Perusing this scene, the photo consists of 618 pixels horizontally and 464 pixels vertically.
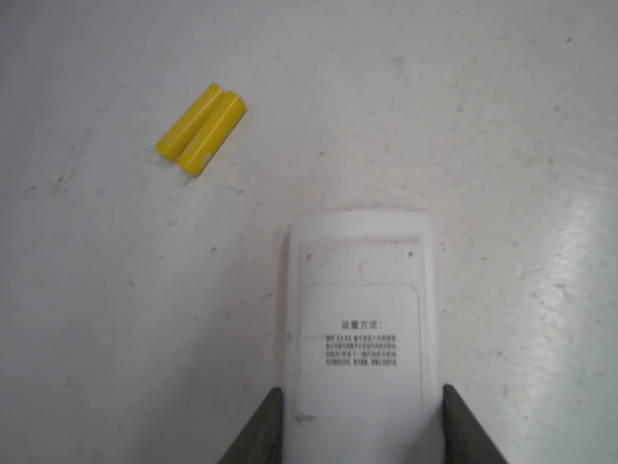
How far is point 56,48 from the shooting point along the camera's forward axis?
21.6 cm

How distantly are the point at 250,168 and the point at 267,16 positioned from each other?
0.085 metres

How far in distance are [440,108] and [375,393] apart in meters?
0.113

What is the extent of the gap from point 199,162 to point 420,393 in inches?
5.37

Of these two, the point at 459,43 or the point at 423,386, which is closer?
the point at 423,386

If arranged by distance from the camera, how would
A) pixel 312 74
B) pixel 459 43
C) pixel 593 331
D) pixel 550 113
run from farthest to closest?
pixel 312 74, pixel 459 43, pixel 550 113, pixel 593 331

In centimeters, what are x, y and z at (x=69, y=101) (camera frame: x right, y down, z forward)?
(-14.4, -7.4, 19.9)

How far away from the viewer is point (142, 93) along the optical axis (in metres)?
0.179

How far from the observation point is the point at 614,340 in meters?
0.071

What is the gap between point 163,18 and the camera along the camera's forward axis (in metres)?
0.189

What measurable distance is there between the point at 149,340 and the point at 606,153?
21.1cm

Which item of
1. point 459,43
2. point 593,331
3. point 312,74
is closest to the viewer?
point 593,331

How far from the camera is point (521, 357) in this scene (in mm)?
80

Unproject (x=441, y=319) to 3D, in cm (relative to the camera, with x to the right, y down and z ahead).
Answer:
(5.2, 3.2, 9.2)

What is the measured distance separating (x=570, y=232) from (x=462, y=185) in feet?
0.139

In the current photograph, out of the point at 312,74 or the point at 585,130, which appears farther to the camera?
the point at 312,74

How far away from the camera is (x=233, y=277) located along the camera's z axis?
0.128m

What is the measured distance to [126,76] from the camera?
7.37 inches

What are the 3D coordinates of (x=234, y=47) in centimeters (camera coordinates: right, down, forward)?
(-3.8, -9.5, 16.3)

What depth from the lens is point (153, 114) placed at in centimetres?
17.2

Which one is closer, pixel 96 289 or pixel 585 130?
pixel 585 130

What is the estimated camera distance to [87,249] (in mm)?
163

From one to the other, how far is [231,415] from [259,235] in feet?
0.241
